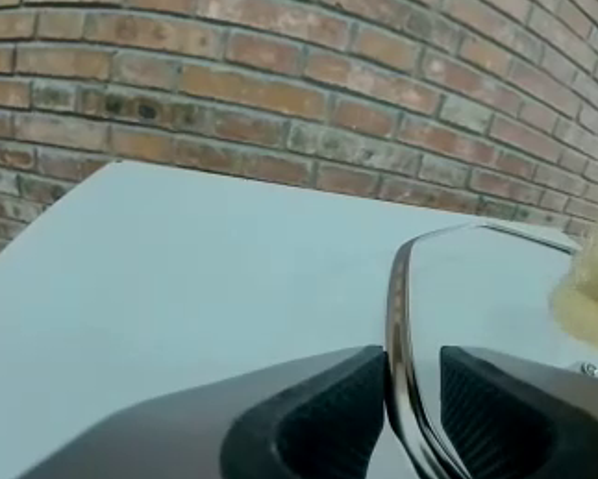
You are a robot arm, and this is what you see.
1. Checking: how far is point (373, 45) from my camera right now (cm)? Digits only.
36.4
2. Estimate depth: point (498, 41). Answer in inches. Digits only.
13.0
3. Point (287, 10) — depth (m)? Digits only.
0.345
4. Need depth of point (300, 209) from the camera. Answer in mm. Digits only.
338
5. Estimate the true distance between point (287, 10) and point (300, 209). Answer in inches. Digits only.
11.6
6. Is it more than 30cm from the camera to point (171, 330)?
No.
